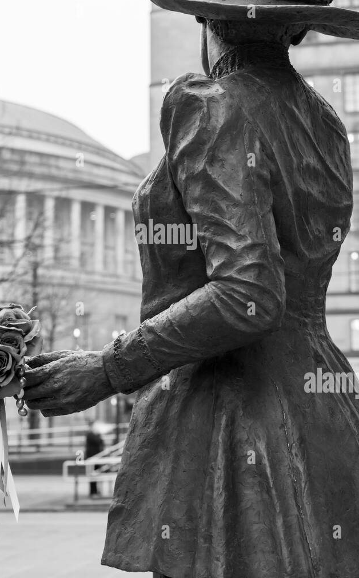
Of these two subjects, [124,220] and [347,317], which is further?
[124,220]

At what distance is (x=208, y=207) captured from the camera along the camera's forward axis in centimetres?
243

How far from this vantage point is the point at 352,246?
47.4 m

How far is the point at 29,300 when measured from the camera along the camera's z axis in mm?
38514

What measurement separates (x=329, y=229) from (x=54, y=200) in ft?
200

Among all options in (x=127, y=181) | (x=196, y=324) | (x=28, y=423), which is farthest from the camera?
(x=127, y=181)

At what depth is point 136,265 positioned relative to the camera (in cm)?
7563

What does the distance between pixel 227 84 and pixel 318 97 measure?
43 cm

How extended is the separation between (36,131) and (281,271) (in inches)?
2456

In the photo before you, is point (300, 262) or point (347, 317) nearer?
point (300, 262)

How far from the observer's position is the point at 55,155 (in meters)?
61.7

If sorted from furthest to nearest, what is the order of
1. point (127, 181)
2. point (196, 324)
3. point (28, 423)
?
point (127, 181) > point (28, 423) > point (196, 324)

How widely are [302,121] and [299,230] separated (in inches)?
12.5

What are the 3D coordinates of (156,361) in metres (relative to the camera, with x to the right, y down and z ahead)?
(-0.06, 0.18, 2.45)

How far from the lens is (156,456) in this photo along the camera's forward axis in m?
2.59

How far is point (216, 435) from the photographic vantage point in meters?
2.52

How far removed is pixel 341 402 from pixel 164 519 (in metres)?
0.58

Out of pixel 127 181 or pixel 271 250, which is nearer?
pixel 271 250

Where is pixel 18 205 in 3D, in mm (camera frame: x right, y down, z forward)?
(-8831, -4564, 52371)

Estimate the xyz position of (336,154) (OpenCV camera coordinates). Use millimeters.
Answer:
(468, -400, 2842)

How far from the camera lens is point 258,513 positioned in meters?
2.42

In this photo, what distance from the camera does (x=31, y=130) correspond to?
62.7 m

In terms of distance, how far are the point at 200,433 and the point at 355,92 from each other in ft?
158
